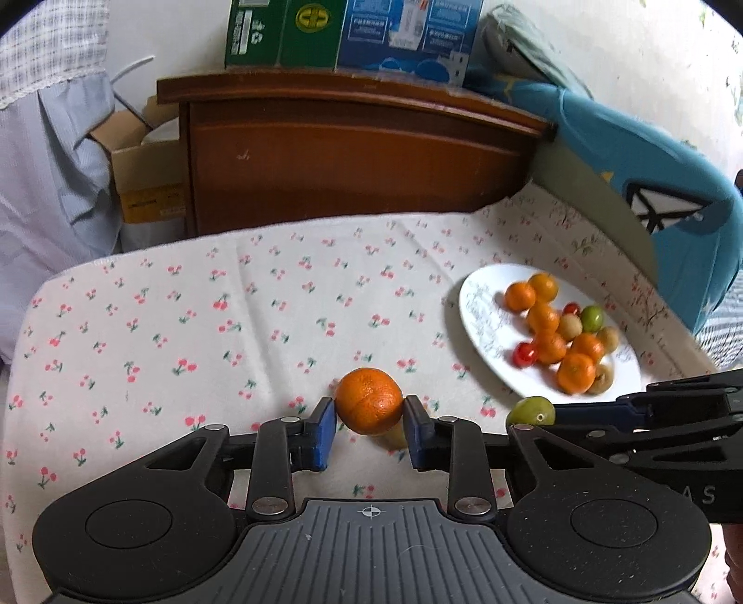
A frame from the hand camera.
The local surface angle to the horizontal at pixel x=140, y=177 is 88°.
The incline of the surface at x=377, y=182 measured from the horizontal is 89°.
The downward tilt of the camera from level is 41°.
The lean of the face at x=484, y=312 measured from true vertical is 73°.
